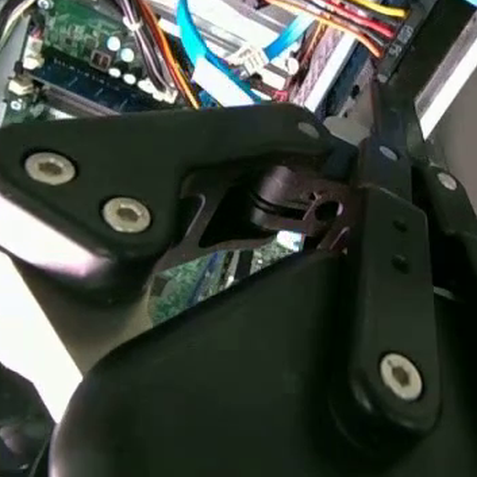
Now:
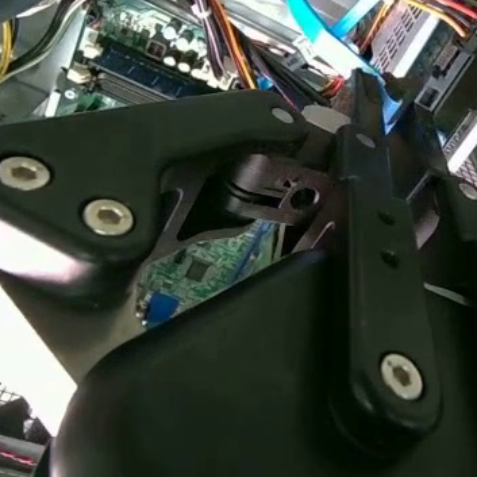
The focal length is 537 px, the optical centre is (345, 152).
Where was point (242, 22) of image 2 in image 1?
hidden
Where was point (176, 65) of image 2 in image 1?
[121, 77]
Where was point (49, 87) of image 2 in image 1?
out of view
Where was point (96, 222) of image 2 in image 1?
on the gripper
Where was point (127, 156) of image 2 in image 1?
on the gripper
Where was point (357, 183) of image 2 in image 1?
on the gripper
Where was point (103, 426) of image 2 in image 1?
on the gripper
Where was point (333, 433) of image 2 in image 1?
on the gripper
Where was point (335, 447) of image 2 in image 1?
on the gripper
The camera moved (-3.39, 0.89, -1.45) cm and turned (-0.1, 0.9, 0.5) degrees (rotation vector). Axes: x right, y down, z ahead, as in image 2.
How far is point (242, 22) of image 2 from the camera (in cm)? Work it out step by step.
Same point in image 1: hidden, so can't triangulate
Depth: about 34.1 cm
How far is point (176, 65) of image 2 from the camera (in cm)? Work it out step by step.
Same point in image 1: (121, 77)
Lens distortion: small
Without the rotation = (121, 77) rotated by (0.1, -0.9, -0.5) degrees = (110, 78)
Shift in x = 110 - 176 = -66 px
Pixels from centre = 110 - 345 = -235 px
Depth = (focal length * move right - pixels from centre * move ahead) / shift = (537 * (-3.39) - (-235) * (-1.45)) / (-66) = (-1820.43 - 340.75) / (-66) = -2161.18 / (-66) = 32.7 cm
